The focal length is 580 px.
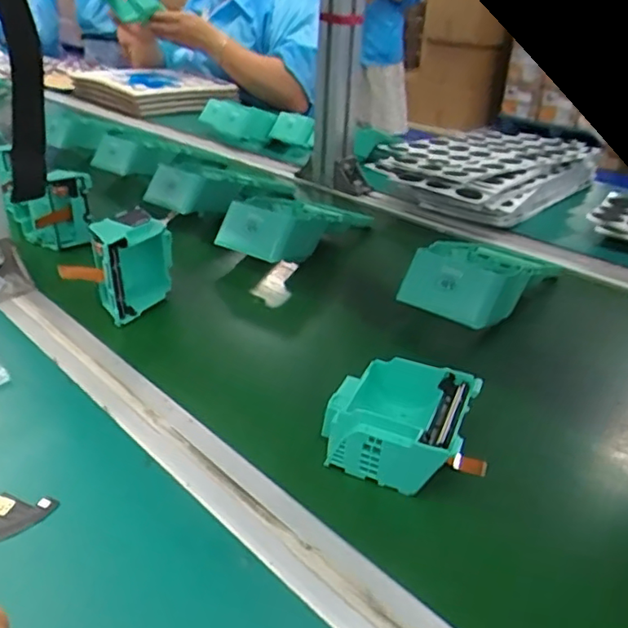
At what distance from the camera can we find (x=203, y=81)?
1.249 metres

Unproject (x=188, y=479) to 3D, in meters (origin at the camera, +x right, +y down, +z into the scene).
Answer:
(-0.069, 0.092, 0.324)

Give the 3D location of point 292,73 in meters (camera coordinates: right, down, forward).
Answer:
(-0.047, -0.525, 1.276)

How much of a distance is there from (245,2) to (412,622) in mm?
1287

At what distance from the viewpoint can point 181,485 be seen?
0.318m

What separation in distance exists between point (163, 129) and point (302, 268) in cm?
64.0

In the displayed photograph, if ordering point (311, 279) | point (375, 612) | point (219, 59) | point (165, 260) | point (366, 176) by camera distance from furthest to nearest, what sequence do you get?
point (219, 59) > point (366, 176) > point (311, 279) > point (165, 260) > point (375, 612)

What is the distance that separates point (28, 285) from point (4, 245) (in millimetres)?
41

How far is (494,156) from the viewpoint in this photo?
2.503 feet

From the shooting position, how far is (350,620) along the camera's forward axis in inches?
9.99

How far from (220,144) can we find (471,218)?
478 millimetres

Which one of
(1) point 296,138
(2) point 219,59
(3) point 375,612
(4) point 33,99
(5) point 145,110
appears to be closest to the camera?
(3) point 375,612

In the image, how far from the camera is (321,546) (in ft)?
0.936

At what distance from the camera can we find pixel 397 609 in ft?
0.846

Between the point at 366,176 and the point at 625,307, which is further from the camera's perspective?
the point at 366,176

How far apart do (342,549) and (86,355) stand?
0.801ft

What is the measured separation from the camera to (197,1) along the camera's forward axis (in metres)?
1.548

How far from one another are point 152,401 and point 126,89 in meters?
0.988

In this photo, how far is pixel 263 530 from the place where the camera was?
29.5 cm

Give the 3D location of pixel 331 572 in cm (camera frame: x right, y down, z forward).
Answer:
(0.8, 12.1, 27.3)

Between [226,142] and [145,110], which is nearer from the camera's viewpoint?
[226,142]

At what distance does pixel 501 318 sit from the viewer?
1.602 ft

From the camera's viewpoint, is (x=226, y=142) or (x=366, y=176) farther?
(x=226, y=142)
